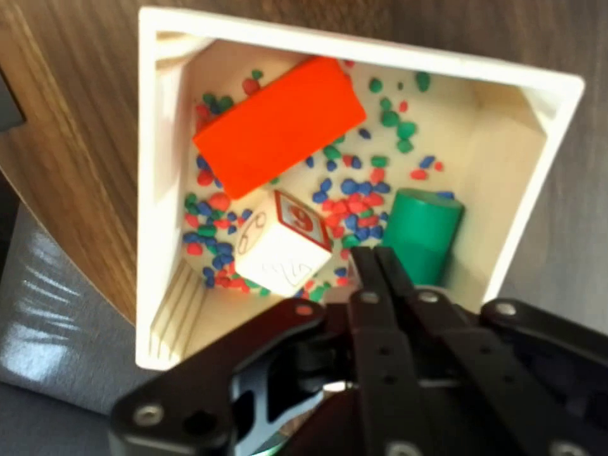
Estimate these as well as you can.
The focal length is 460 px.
Question: Depth to the green cylinder block seen at [424, 230], please. Round it. Don't use digits.
Answer: Twenty centimetres.

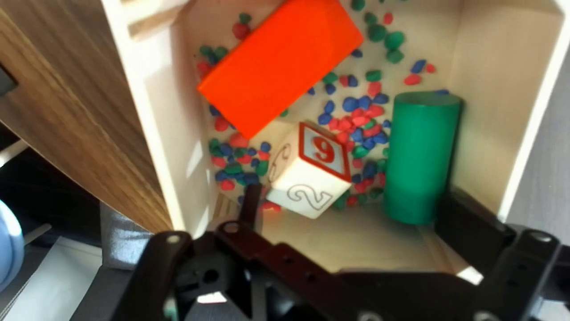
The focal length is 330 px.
Question: Depth to the red-orange block seen at [280, 67], please. Round it. Don't use digits.
Answer: Fourteen centimetres.

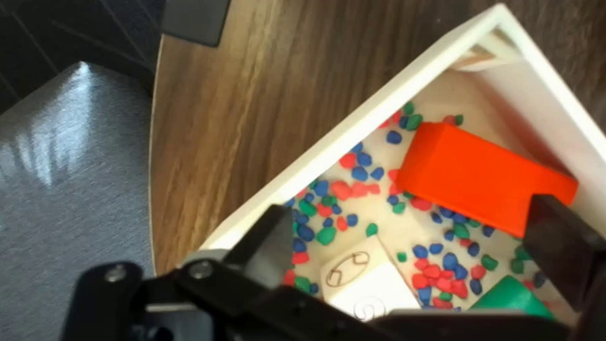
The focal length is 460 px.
Question: Depth to the chair seat seen at [53, 227], please. Round it. Don't use digits.
Answer: Eighty-seven centimetres.

